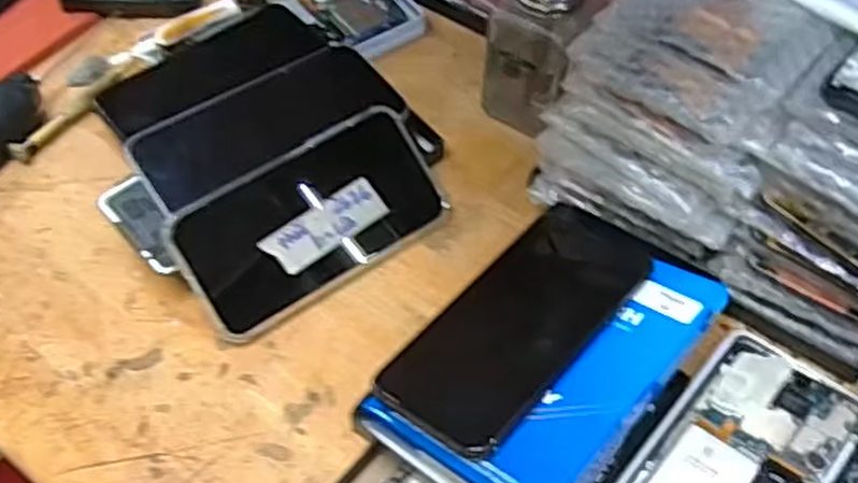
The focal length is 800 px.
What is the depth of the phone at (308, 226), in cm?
45.2
